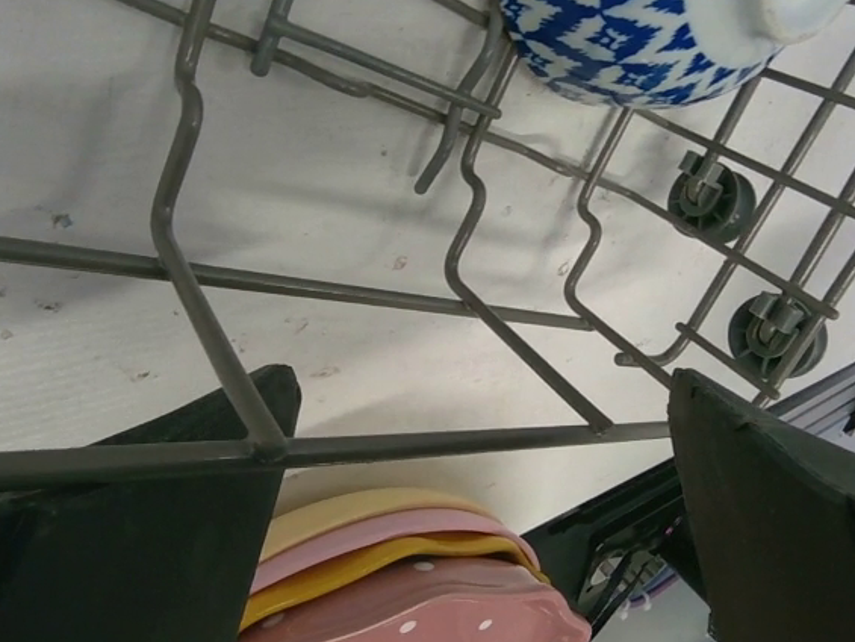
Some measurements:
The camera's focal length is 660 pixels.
Q: What is the fingertip distance to the plates located at <397, 585>? No need to be exact.
A: 4 in
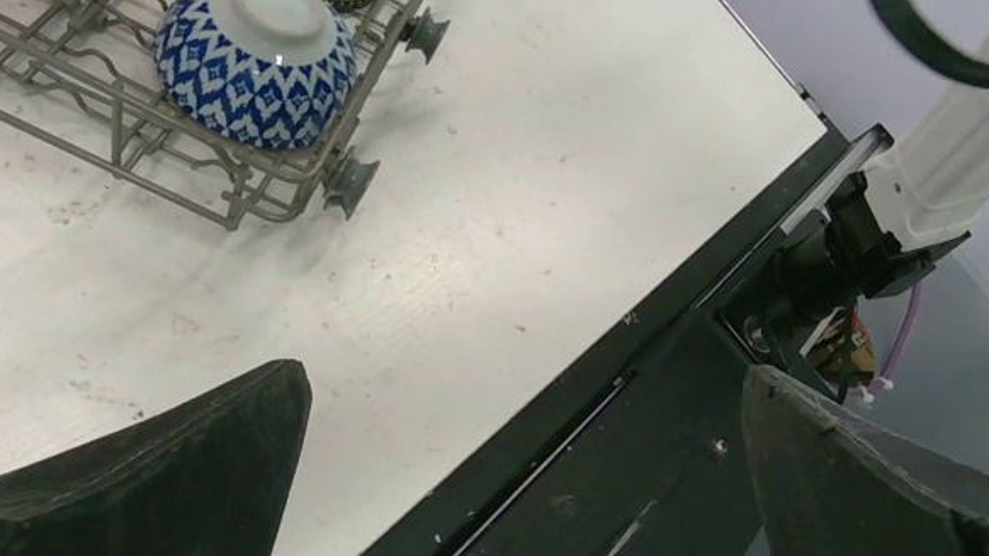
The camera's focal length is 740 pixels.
Q: What is the fingertip distance to the blue-white bowl located at <257, 55>? No need to be exact.
A: 13 in
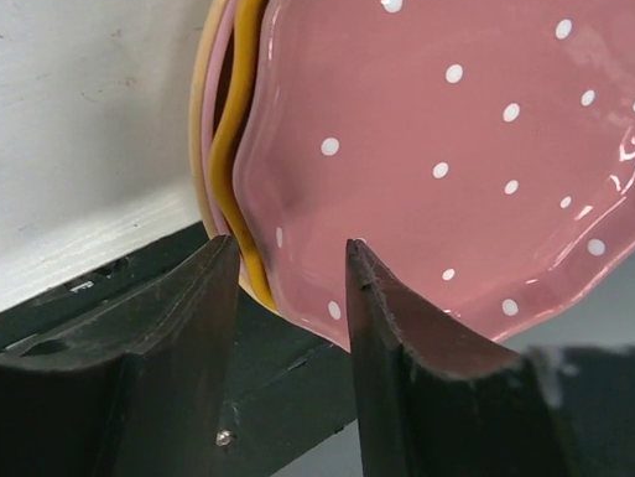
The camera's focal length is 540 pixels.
Q: What is the fingertip distance to the orange wavy-rimmed plate located at <246, 37>? No need to be exact.
A: 2 in
